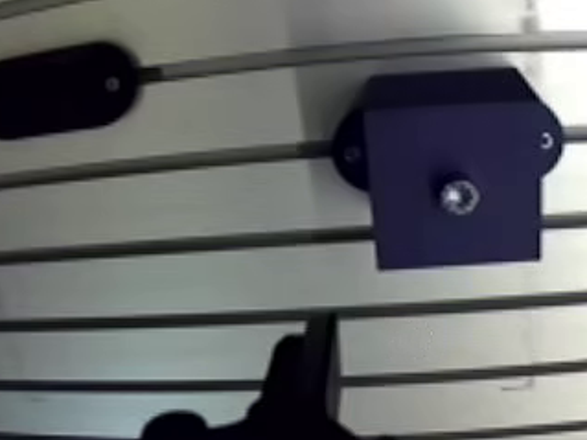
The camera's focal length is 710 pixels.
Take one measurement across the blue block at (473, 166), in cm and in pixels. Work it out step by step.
Physical size ≈ 11.2 cm
Opposite edges: (340, 175), (559, 161)
Apparent size = √((559 - 340)² + (175 - 161)²) = 219 px
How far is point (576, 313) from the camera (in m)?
0.41
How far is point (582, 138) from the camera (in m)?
0.36
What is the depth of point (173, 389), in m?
0.44
